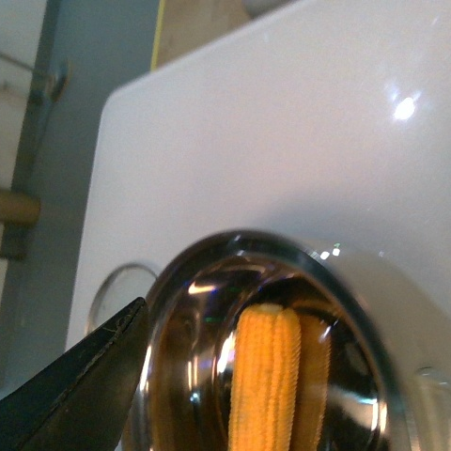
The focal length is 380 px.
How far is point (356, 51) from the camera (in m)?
0.39
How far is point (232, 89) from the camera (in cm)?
49.3
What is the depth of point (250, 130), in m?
0.46
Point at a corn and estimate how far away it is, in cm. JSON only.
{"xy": [268, 333], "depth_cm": 28.4}
